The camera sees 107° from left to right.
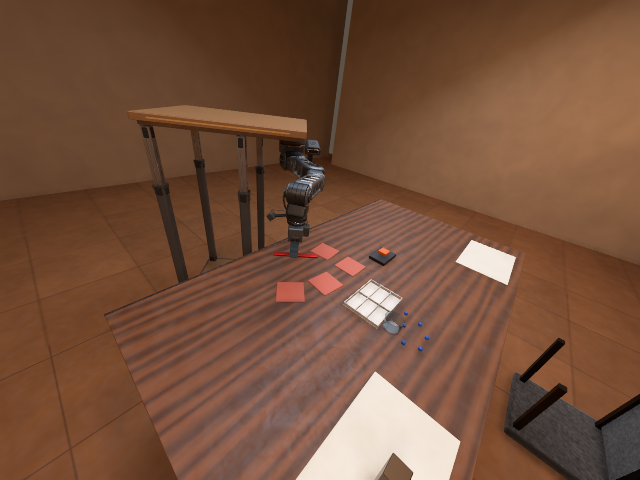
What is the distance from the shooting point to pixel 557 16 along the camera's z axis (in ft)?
9.76

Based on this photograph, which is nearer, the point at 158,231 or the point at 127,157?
the point at 158,231

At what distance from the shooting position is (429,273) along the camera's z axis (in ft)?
3.79

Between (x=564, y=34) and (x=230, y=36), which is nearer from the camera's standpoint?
(x=564, y=34)

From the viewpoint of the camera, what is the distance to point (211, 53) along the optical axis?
3.68m

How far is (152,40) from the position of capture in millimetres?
3139

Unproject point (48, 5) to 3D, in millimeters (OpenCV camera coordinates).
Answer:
(-2806, -2424, 2463)

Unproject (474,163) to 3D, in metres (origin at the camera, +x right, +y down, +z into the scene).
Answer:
(2.617, -1.296, 4.036)

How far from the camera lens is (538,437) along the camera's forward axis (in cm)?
125.8

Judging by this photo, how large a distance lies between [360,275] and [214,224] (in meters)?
2.31

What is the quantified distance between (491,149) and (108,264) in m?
5.19

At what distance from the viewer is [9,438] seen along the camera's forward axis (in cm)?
106.4

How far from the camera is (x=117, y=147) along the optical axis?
10.921ft

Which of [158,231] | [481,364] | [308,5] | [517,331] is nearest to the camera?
[481,364]

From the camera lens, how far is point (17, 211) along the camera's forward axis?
2.62 meters

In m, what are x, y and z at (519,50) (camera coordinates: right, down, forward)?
(2.746, -2.608, 3.280)

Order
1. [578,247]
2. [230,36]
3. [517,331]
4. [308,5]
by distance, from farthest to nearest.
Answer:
[308,5], [230,36], [578,247], [517,331]

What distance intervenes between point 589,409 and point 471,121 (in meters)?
3.91

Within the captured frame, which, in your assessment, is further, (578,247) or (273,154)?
(273,154)

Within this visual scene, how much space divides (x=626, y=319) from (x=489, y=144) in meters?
2.78

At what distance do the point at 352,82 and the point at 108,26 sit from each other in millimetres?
3929

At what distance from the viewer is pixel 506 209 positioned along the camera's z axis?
12.951 ft

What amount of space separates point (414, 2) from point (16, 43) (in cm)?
518.9
